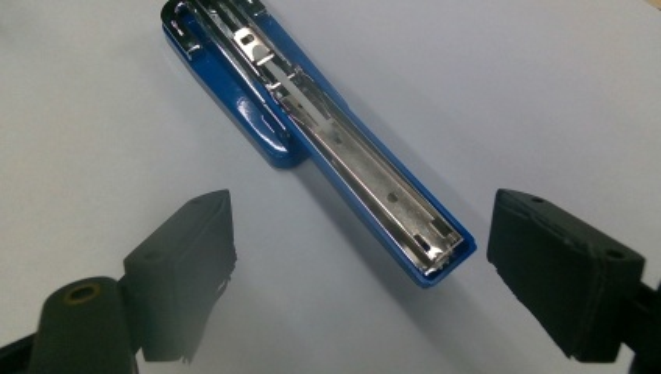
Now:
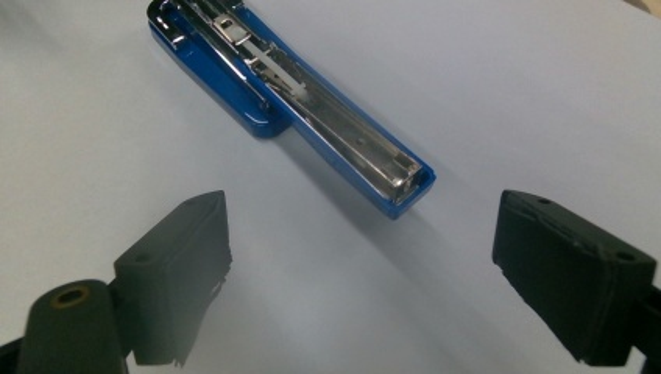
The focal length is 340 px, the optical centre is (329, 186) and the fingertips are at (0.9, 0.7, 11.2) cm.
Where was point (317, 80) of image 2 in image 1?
[347, 116]
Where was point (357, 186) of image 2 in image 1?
[387, 246]
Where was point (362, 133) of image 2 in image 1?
[395, 187]
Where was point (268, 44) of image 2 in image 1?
[293, 67]
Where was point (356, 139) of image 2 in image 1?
[388, 194]
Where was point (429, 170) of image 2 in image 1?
[470, 239]
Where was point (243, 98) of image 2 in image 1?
[261, 121]
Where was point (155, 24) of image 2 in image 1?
[169, 28]
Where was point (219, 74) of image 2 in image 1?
[235, 90]
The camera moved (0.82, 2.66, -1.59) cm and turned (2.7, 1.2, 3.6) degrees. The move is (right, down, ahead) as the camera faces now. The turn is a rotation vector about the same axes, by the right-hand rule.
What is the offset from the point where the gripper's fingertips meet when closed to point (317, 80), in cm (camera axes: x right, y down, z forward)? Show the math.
Same point in image 1: (347, 116)
Lens distortion: small
Without the rotation = (347, 116) rotated by (-2.7, -1.2, -3.6) degrees = (336, 132)
Shift in y = 132 - 80 = 52 px
Pixels from centre = 132 - 186 = -54 px
Depth = (focal length * move down - pixels from centre * move ahead) / shift = (340 * 2.66 - (-54) * (-1.59)) / 52 = (904.4 - 85.86) / 52 = 818.54 / 52 = 15.7 cm
Right of the camera = (x - centre x) * depth / focal length = (317 - 329) * 15.7 / 340 = -0.6 cm
Down from the camera = (y - centre y) * depth / focal length = (80 - 186) * 15.7 / 340 = -4.9 cm
Offset = (right, down, depth) - fingertips = (-0.6, -4.9, 15.7) - (0.9, 0.7, 11.2) = (-1.5, -5.6, 4.5) cm
If I closed now, would that point be between the fingertips? no
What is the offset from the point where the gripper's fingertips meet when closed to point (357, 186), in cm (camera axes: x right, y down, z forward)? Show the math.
Same point in image 1: (387, 246)
Lens distortion: small
Without the rotation = (387, 246) rotated by (-2.7, -1.2, -3.6) degrees = (384, 259)
Shift in y = 259 - 186 = 73 px
Pixels from centre = 259 - 186 = 73 px
Depth = (focal length * move down - pixels from centre * move ahead) / shift = (340 * 2.66 - 73 * (-1.59)) / 73 = (904.4 - (-116.07)) / 73 = 1020.47 / 73 = 14.0 cm
Right of the camera = (x - centre x) * depth / focal length = (357 - 329) * 14.0 / 340 = 1.2 cm
Down from the camera = (y - centre y) * depth / focal length = (186 - 186) * 14.0 / 340 = 0.0 cm
Offset = (right, down, depth) - fingertips = (1.2, 0.0, 14.0) - (0.9, 0.7, 11.2) = (0.3, -0.7, 2.8) cm
If I closed now, would that point be between the fingertips? no
